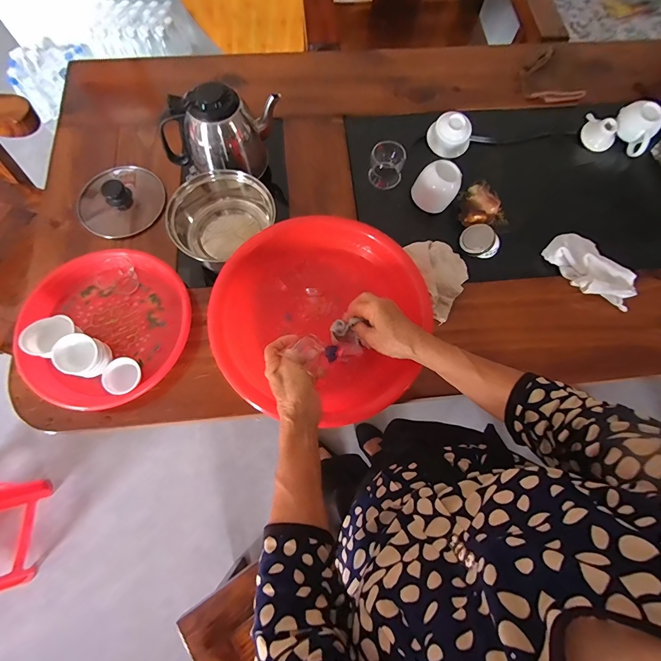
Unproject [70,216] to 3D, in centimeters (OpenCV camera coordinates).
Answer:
(-46.3, -20.3, 61.4)

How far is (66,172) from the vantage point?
65.4 cm

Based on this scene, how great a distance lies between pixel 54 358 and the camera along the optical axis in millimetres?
476

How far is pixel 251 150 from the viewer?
605mm

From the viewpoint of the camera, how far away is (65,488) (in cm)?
116.3

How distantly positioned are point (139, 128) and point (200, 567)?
1.203 metres

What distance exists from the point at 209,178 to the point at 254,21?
1.343 meters

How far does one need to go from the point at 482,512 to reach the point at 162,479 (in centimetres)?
116.5

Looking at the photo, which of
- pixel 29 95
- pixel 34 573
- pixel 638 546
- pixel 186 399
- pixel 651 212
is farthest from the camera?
pixel 29 95

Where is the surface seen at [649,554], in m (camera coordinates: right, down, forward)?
(0.174, 0.123, 0.189)

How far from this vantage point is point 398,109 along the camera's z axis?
72.6cm

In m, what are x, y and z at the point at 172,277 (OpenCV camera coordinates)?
(-0.260, -0.087, 0.566)

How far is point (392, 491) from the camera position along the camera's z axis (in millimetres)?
396

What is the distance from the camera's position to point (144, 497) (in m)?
1.132

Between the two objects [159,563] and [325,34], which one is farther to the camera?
[159,563]

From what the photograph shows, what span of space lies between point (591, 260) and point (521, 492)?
0.476 metres

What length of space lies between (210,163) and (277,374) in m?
0.411

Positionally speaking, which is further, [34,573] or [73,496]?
[73,496]

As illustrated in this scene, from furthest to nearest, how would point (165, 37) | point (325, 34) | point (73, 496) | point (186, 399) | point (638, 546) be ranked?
point (165, 37) → point (73, 496) → point (325, 34) → point (186, 399) → point (638, 546)

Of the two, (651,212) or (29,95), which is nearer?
(651,212)

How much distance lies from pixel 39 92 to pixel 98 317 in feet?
5.497

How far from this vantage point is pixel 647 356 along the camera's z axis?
0.573 m

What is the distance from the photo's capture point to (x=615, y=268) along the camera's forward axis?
1.864 ft
